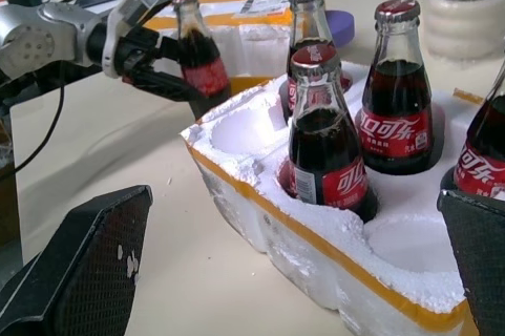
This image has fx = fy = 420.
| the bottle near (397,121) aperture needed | 0.042 metres |
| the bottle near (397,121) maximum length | 0.120 metres |
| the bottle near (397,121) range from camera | 0.284 metres |
